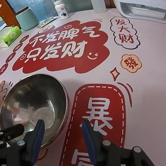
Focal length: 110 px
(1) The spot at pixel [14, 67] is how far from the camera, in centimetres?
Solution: 32 cm.
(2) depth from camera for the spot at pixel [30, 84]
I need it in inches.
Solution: 7 in.
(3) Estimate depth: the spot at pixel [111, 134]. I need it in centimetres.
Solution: 15 cm.
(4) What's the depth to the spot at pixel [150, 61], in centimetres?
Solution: 22 cm.
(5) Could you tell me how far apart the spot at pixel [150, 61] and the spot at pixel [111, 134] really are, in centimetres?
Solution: 19 cm.
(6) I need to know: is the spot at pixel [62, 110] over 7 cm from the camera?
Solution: Yes.
